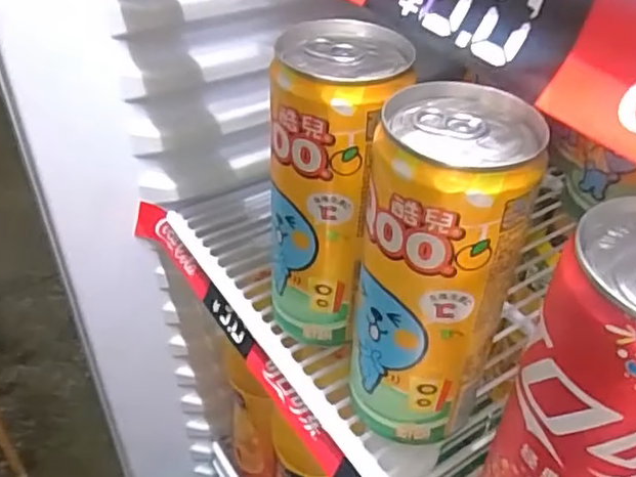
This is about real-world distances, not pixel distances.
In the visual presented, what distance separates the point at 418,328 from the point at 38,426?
1.83 m

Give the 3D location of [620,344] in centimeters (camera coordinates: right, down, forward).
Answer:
(7.0, 2.5, 14.7)

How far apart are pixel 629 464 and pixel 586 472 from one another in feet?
0.04

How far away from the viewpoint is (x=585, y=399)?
0.533 feet

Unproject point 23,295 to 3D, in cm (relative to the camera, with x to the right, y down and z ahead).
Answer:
(-94.8, 18.3, 211.0)

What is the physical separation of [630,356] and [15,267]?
7.802 ft

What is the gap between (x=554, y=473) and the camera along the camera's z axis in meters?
0.18

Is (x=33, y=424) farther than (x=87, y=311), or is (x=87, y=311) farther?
(x=33, y=424)

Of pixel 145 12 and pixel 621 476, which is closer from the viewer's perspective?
pixel 621 476

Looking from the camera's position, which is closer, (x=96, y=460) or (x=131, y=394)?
(x=131, y=394)

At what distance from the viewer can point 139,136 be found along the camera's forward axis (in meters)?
0.36

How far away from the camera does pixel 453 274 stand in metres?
0.21

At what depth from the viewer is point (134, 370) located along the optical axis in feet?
1.61

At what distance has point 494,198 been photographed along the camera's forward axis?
190mm

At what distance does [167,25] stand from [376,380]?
0.20 metres

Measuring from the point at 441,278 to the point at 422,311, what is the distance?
0.057 feet

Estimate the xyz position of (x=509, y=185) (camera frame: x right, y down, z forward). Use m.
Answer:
(0.057, -0.016, 0.191)

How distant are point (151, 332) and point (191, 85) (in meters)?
0.19

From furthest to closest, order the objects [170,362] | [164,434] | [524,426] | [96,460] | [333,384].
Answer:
1. [96,460]
2. [164,434]
3. [170,362]
4. [333,384]
5. [524,426]

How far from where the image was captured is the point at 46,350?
2.01 m

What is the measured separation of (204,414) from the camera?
53.7cm

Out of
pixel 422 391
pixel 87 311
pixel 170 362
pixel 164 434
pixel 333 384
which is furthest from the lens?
pixel 164 434

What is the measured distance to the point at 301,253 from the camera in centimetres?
28.1
